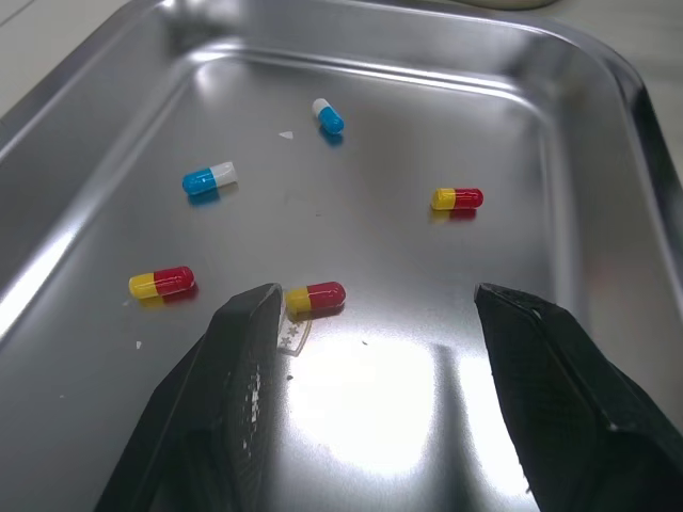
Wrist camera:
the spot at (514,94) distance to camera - 18.2 centimeters
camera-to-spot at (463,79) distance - 18.7 centimeters
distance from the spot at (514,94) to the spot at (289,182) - 10.9 centimeters
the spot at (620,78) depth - 15.6 centimeters
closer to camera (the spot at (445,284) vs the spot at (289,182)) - The spot at (445,284)
